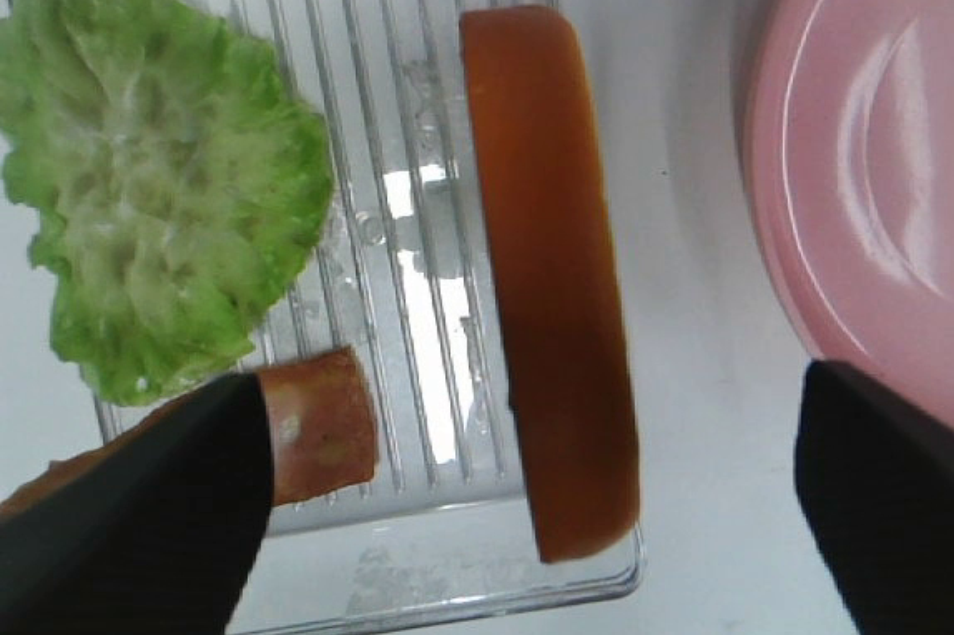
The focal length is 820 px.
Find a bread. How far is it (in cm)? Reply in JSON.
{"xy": [526, 80], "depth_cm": 12.1}
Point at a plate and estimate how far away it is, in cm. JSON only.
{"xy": [906, 112], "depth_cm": 25.0}
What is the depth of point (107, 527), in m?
0.079
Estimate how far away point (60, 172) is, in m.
0.191
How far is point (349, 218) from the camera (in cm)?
25.6
